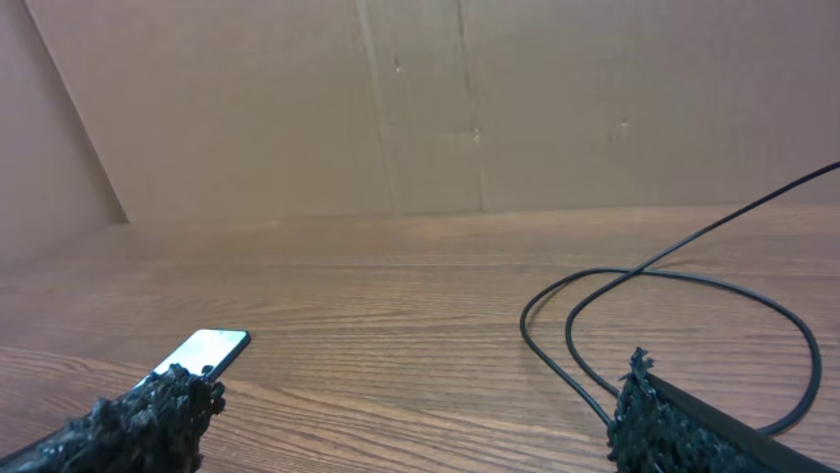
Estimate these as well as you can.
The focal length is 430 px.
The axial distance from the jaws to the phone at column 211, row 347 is 281 mm.
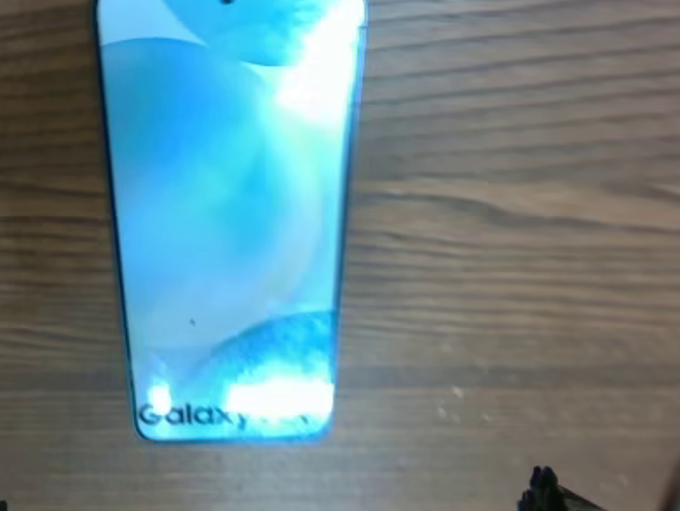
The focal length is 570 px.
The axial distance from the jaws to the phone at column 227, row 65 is 105 mm.
